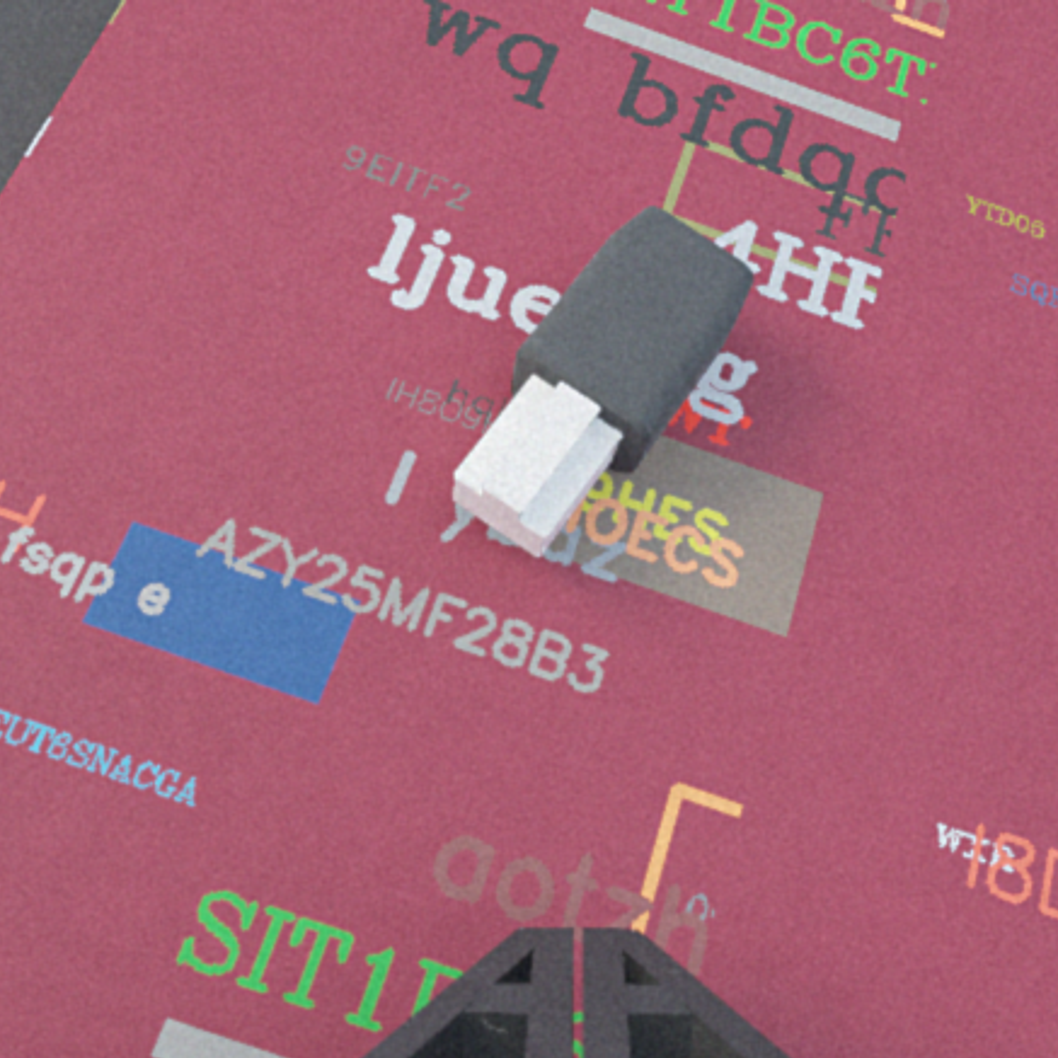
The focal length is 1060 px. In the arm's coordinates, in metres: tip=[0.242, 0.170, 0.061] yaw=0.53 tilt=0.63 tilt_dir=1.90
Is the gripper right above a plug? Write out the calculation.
Plug: at (604, 374)
Where the gripper would land if it went straight down: (562, 977)
Offset right in the picture ≈ 0.002 m
Offset up in the picture ≈ 0.060 m
Picture right, in the arm's axes = (cos(yaw), sin(yaw)) = (cos(0.53), sin(0.53)) = (0.863, 0.506)
Picture up, in the arm's axes = (-sin(yaw), cos(yaw)) = (-0.506, 0.863)
Move = offset right * picture right + offset up * picture up = 0.002 * (0.863, 0.506) + 0.060 * (-0.506, 0.863) = (-0.029, 0.053) m
Goal = tip + move = (0.242, 0.170) + (-0.029, 0.053) = (0.213, 0.223) m
Length of the move = sqrt((-0.029)^2 + 0.053^2) = 0.060 m
Lined up (within 0.02 m)? 0.060 >= 0.02, so no
